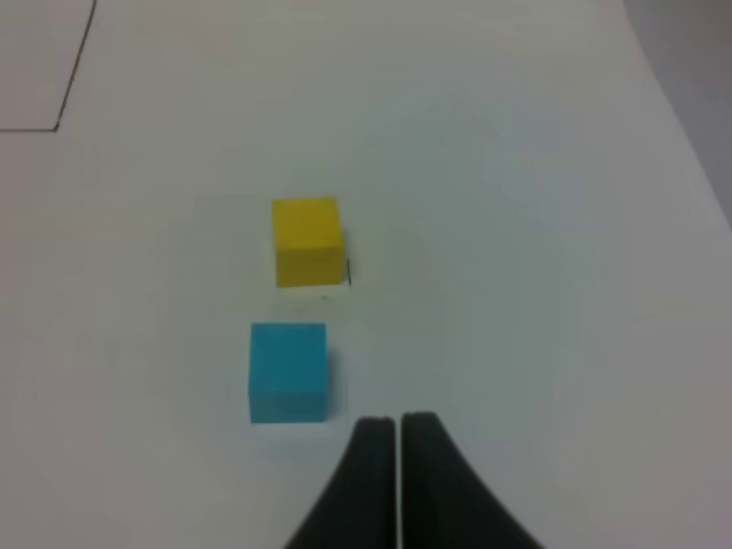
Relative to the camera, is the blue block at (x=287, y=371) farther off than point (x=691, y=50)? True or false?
false
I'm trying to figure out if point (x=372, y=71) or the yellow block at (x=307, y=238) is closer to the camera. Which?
yellow block at (x=307, y=238)
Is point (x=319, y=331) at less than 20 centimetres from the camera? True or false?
false
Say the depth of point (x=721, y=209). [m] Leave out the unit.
0.498
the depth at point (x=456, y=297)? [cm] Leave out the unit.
43.1
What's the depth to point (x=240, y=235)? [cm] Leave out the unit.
45.3
